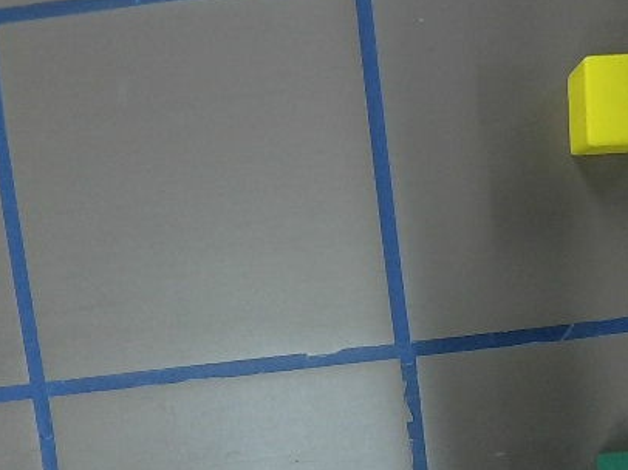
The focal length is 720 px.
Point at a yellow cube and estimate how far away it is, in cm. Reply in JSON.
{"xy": [624, 95], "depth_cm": 39.3}
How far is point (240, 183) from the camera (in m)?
0.45
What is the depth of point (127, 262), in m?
0.46
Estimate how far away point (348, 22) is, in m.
0.44
